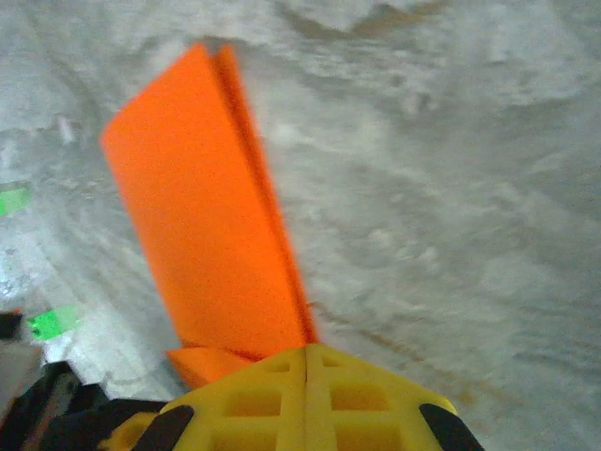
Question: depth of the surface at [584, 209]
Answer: 57 mm.

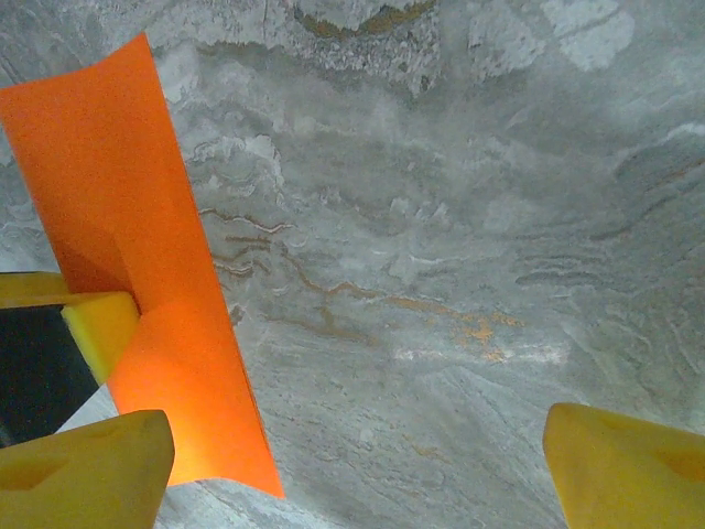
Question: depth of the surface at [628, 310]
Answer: 92 mm.

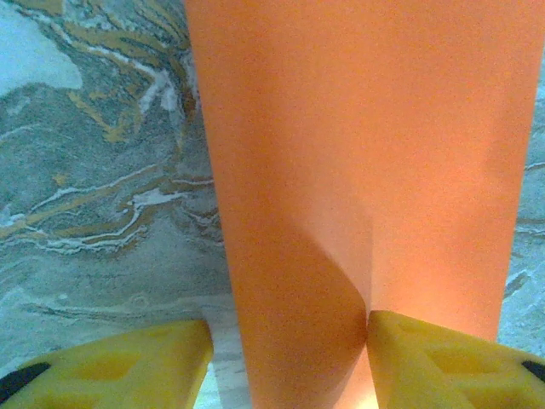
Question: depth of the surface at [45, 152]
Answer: 67 mm.

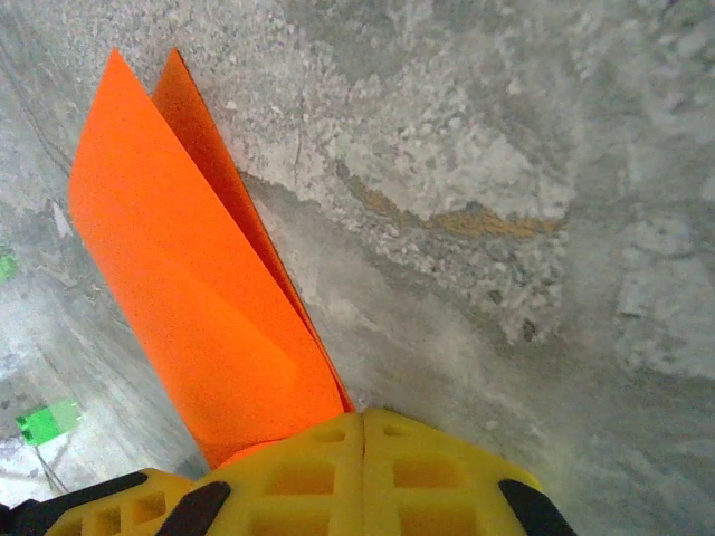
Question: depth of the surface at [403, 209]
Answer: 72 mm.

